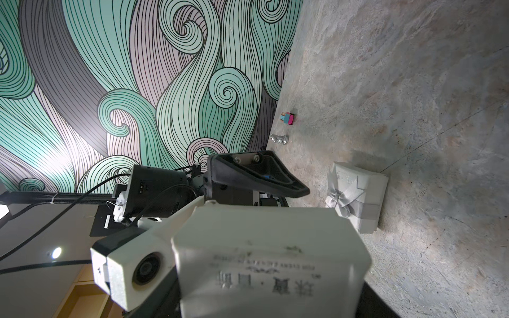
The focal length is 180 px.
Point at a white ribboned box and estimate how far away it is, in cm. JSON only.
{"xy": [358, 186], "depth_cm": 23.4}
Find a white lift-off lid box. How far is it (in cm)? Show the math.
Pixel: (274, 262)
Edge pixels: (175, 260), (370, 260)
Apparent size = 370 - 175 = 195 px
Real size ≈ 6.8 cm
Distance from the camera = focal length × real size / apparent size = 180 × 6.8 / 195 = 6.3 cm
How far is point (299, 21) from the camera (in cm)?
55.3
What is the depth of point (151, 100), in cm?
63.0
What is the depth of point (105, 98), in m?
0.595
